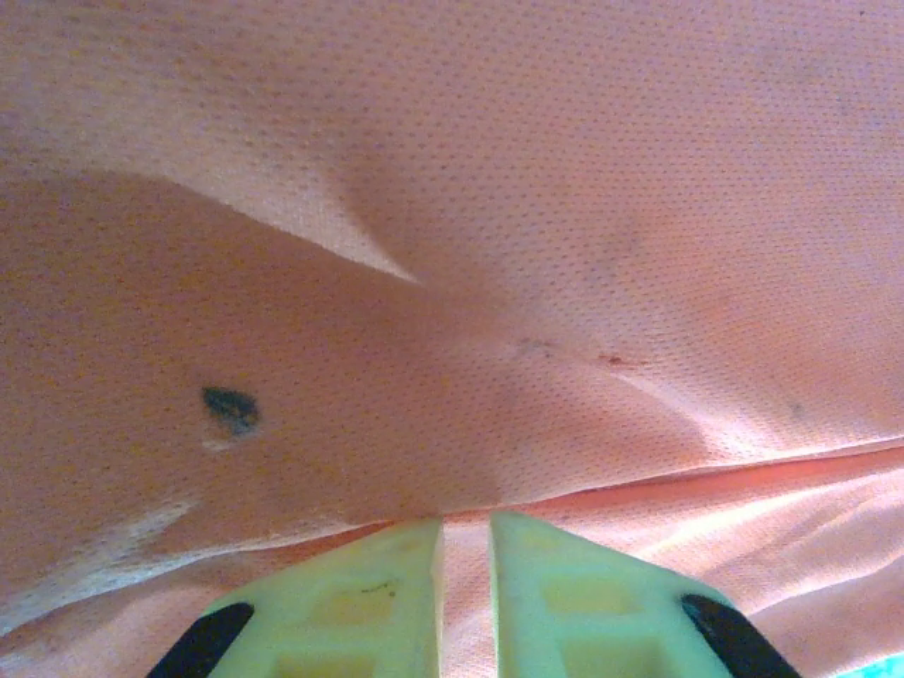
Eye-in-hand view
1. Tell me the along-axis distance from the gripper's tips to the orange cloth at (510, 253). Don't use digits.
Fourteen millimetres
2. For alignment with the orange cloth, what lateral step should the arm take? Don't use digits.
Right seven millimetres
